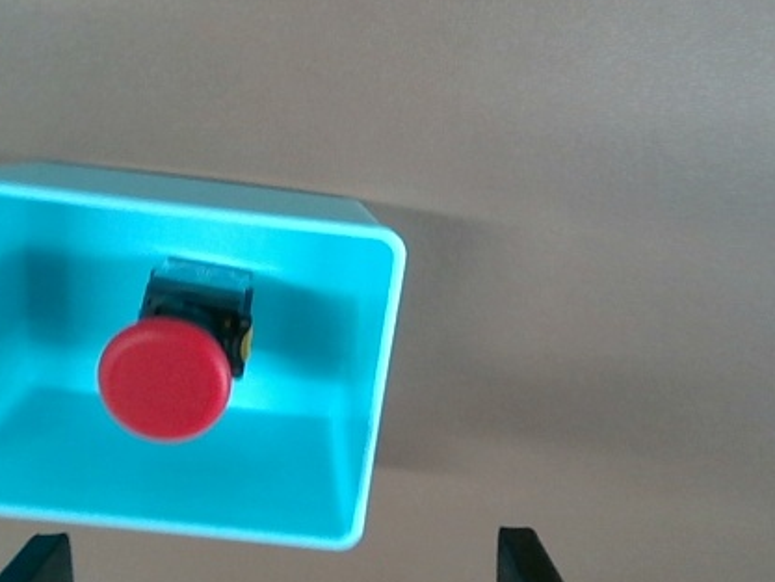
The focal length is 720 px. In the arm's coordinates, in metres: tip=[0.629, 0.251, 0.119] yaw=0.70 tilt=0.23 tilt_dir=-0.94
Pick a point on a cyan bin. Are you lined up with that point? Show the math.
Cyan bin: at (376, 382)
Going straight down, the gripper lands at: (312, 333)
Gap right in the picture ≈ 0.023 m
Gap up in the picture ≈ 0.012 m (as if seen from straight overhead; perspective puts the point's pixel below the landing spot)
Picture right, in the arm's axes = (cos(yaw), sin(yaw)) = (cos(0.70), sin(0.70)) = (0.765, 0.644)
Picture up, in the arm's axes = (-sin(yaw), cos(yaw)) = (-0.644, 0.765)
Move = gap right × picture right + gap up × picture up = 0.023 × (0.765, 0.644) + 0.012 × (-0.644, 0.765) = (0.010, 0.024) m
Goal = tip + move = (0.629, 0.251) + (0.010, 0.024) = (0.639, 0.275) m
Distance to move = √(0.010² + 0.024²) = 0.026 m
Lined up (within 0.02 m)? 0.026 ≥ 0.02, so no
